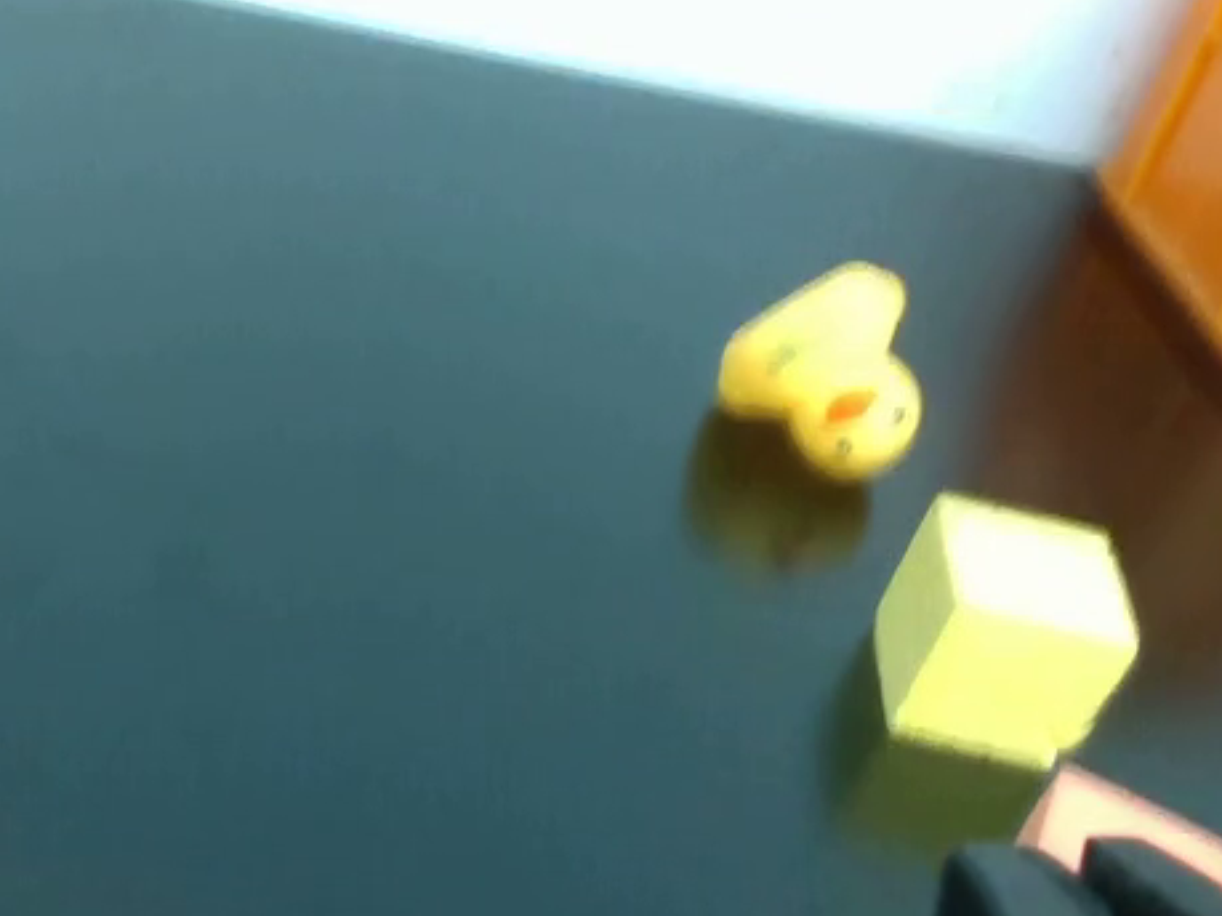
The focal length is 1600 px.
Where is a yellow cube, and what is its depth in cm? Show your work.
Pixel: (1007, 640)
Edges: (882, 603), (1130, 664)
Size in pixels = sqrt((1130 - 882)^2 + (664 - 603)^2) = 255 px
Physical size ≈ 5.4 cm
Depth = focal length * physical size / size in pixels = 1600 * 5.4 / 255 = 33.9 cm
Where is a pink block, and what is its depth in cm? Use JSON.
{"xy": [1084, 808], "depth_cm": 27.2}
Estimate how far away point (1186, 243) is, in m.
0.538
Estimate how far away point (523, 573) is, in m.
0.348
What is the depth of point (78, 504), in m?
0.335
